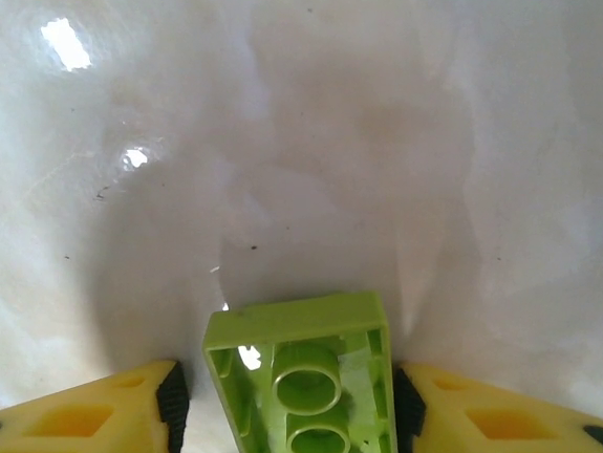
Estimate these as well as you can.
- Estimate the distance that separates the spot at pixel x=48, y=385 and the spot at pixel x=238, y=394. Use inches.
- 1.8 inches
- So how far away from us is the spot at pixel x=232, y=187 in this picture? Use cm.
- I'd say 7.2 centimeters.
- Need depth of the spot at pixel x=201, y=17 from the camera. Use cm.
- Approximately 6.0 centimeters.
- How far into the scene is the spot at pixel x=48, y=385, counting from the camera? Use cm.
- I'd estimate 9.2 centimeters.
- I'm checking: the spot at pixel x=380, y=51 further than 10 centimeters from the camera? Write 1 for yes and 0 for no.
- 0
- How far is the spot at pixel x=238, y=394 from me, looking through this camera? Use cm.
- 8.3 centimeters from the camera.
